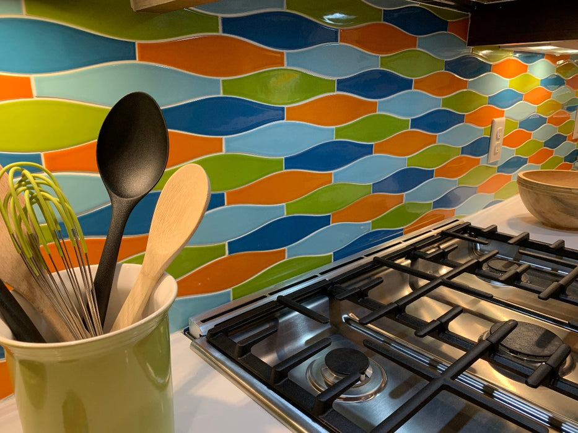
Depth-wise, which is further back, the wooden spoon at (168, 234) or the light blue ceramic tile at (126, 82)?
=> light blue ceramic tile
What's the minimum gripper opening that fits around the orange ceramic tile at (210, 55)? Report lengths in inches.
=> 1.9
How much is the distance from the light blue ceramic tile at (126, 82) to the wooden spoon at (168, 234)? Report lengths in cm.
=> 22.5
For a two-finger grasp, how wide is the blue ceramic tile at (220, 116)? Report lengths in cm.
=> 4.7
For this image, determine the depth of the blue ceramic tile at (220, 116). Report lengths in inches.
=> 34.0
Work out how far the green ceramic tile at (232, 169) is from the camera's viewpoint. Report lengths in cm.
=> 89.5
